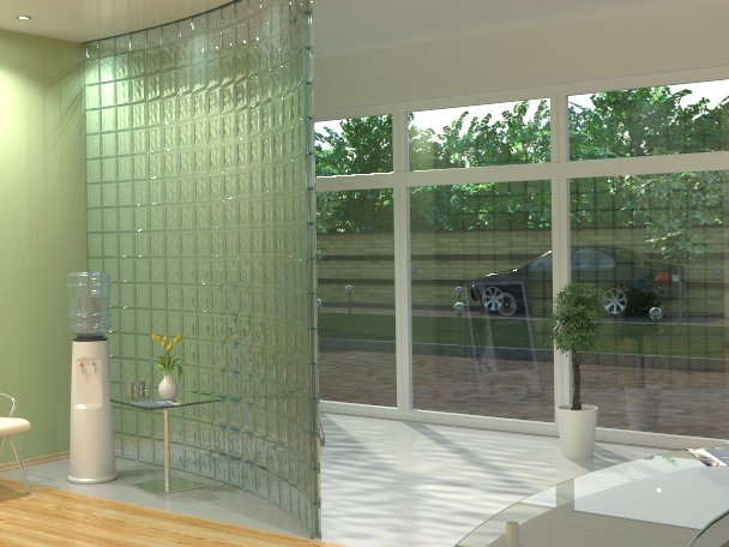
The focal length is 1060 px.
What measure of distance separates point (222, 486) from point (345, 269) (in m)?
3.46

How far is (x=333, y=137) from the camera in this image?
10487 millimetres

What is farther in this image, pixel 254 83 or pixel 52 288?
pixel 52 288

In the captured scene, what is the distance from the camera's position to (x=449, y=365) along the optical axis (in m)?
9.79

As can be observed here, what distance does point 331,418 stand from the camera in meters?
10.3

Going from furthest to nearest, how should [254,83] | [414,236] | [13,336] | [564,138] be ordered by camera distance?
[414,236]
[564,138]
[13,336]
[254,83]

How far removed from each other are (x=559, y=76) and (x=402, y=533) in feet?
14.3

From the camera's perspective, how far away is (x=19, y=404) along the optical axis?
818 centimetres

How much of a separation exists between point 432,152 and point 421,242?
0.84 metres

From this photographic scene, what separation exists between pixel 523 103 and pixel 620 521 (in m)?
7.44

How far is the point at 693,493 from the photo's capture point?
232 cm

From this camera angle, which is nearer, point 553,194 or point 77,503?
point 77,503

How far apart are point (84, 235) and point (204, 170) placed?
1.59m

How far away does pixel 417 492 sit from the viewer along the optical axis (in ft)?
23.6

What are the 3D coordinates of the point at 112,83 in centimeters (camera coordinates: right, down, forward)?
(-201, -151, 841)

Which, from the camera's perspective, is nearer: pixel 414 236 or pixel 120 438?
pixel 120 438

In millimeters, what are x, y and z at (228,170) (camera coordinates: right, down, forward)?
(-947, -714, 7370)

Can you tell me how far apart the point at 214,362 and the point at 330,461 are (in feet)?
4.31

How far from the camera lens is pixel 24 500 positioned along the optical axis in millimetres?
7119

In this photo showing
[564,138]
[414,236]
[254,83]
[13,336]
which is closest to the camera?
[254,83]

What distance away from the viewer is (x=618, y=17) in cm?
856

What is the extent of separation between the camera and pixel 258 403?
23.3 feet

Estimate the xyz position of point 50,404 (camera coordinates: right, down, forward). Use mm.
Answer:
(-2479, 1037, 8409)
